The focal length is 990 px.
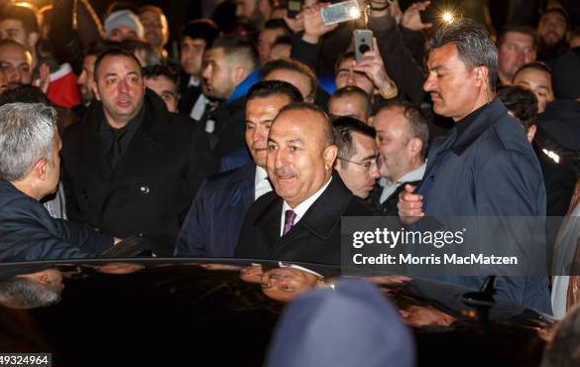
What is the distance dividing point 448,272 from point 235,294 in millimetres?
1950

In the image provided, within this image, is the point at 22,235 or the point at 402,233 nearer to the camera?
the point at 22,235

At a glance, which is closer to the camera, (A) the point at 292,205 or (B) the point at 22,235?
(B) the point at 22,235

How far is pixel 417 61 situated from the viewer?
8.48m

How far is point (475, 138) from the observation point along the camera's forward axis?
447 cm

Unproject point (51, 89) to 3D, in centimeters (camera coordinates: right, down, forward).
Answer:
(-218, -86, 908)

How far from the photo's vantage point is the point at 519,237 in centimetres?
424

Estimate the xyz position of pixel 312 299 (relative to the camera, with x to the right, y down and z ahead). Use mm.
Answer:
(30, 153, 1318)

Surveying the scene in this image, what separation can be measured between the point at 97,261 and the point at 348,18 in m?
4.68

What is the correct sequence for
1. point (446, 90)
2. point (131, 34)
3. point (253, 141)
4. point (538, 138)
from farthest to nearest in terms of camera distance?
point (131, 34) → point (538, 138) → point (253, 141) → point (446, 90)

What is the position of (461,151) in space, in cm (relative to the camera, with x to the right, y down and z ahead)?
(77, -15, 448)

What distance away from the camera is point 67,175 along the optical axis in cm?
645

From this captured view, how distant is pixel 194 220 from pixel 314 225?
0.91 metres

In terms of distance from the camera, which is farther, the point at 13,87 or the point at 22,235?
the point at 13,87

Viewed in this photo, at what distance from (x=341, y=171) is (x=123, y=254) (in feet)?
8.28

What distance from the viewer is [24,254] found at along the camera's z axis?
12.9ft

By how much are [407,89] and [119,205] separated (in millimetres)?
2409

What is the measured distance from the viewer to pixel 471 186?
442 centimetres

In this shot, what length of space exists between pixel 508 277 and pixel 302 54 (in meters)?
4.29

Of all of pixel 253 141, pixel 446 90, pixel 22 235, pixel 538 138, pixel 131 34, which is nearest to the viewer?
pixel 22 235

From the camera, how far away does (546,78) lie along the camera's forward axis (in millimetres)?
7646

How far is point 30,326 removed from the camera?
2.39 metres

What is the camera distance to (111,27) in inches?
413
